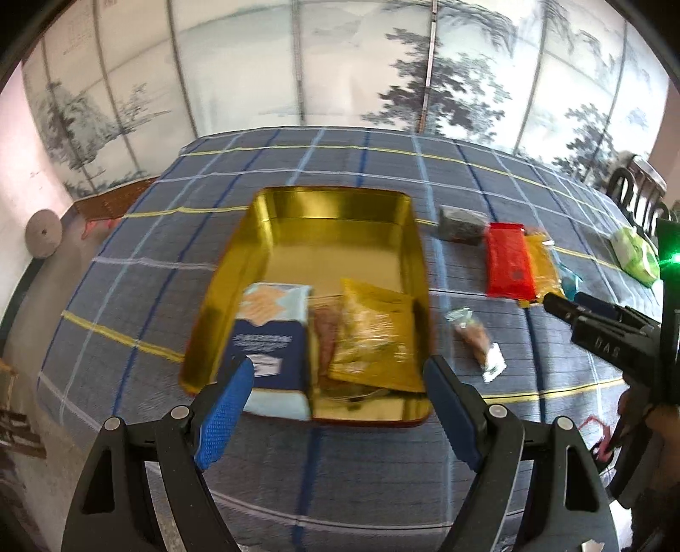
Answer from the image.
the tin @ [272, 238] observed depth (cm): 29.8
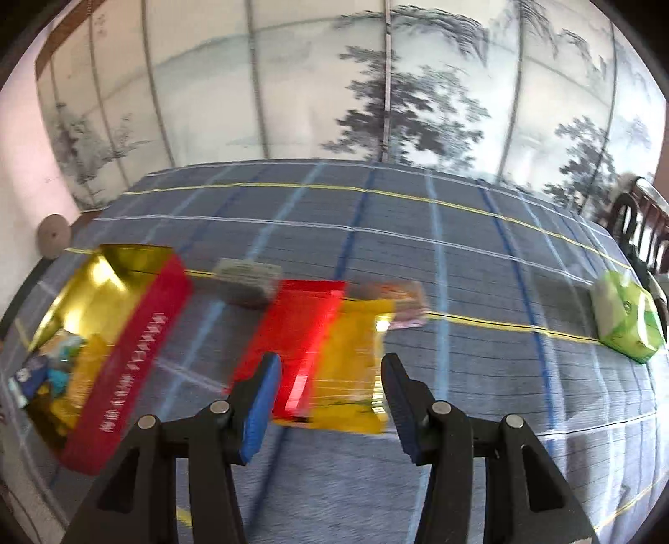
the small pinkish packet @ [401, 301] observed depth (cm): 20.0
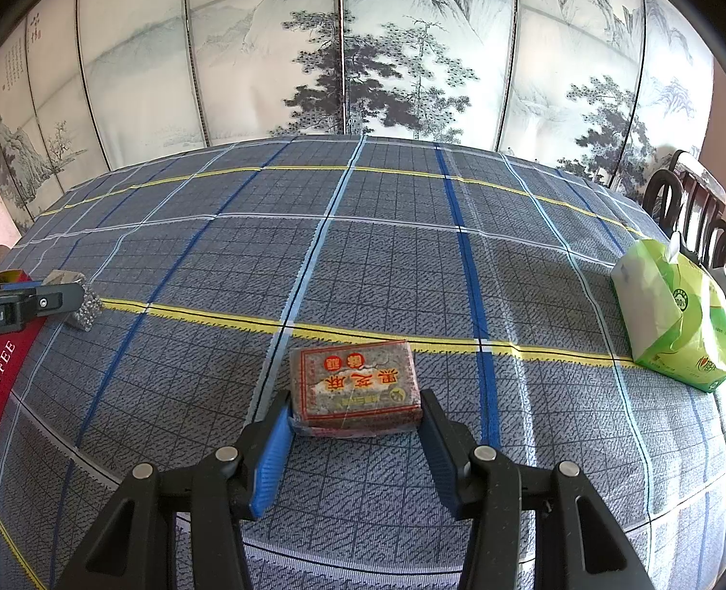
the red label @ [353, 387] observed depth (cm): 10.6
